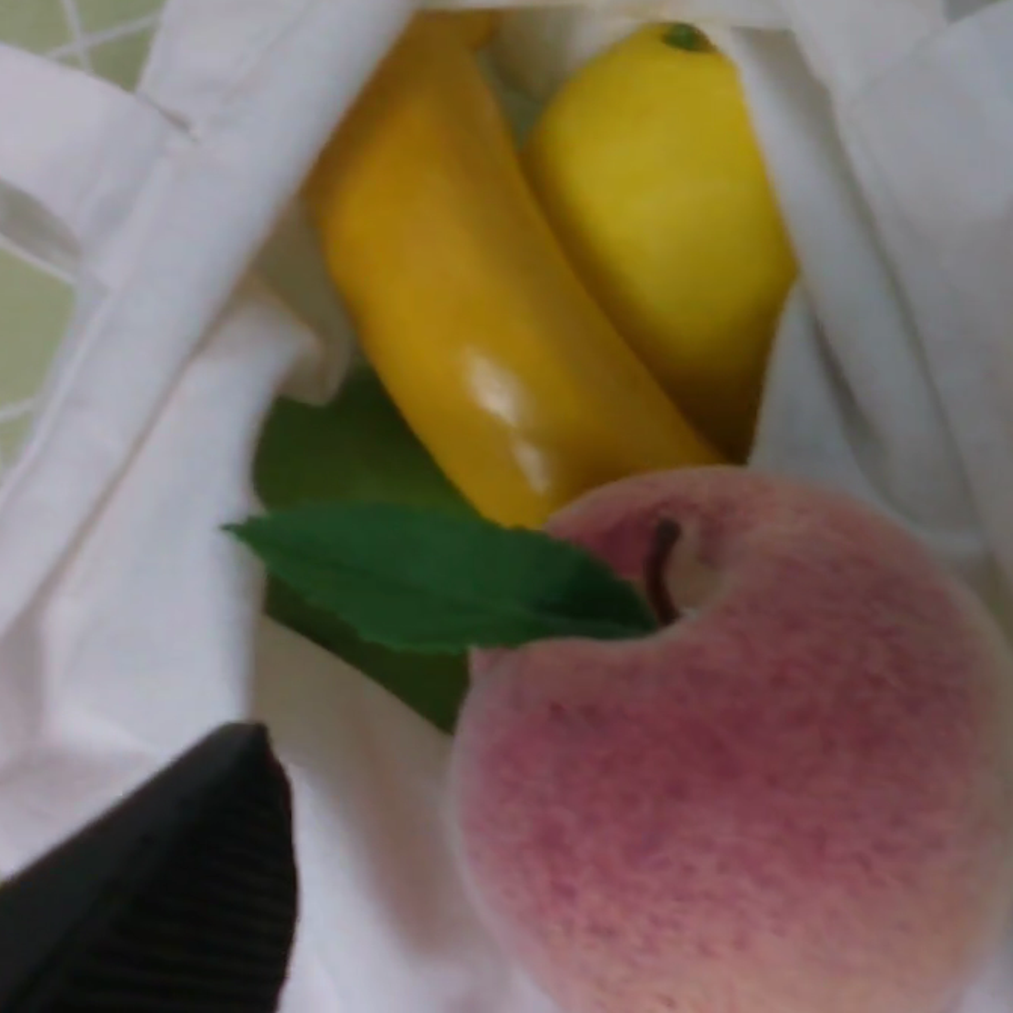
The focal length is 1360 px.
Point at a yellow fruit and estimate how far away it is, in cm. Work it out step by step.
Pixel: (668, 212)
Edges: (592, 58), (765, 363)
Size in pixels = sqrt((765 - 592)^2 + (363 - 58)^2) = 351 px
Actual size ≈ 6.0 cm
Depth = focal length * actual size / size in pixels = 1360 * 6.0 / 351 = 23.2 cm
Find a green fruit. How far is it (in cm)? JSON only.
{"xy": [340, 455], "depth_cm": 22.7}
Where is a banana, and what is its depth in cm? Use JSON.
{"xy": [470, 335], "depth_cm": 21.1}
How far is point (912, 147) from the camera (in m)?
0.197
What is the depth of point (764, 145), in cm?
22.4
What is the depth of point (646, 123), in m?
0.229
